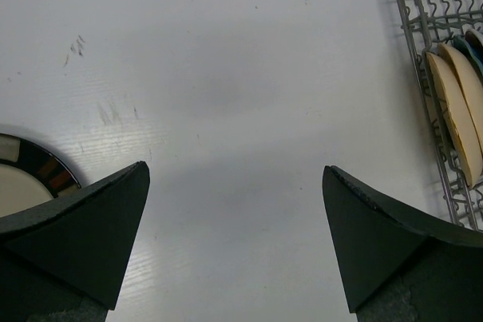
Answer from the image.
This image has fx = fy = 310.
What advance is still needed to bring the fingertips level with the plate at (465, 141)?
(1) 14.2cm
(2) 9.3cm
=> (1) 14.2cm
Left or right: which way must the jaws travel to line up with the plate at (465, 141)?
(1) right
(2) left
=> (1) right
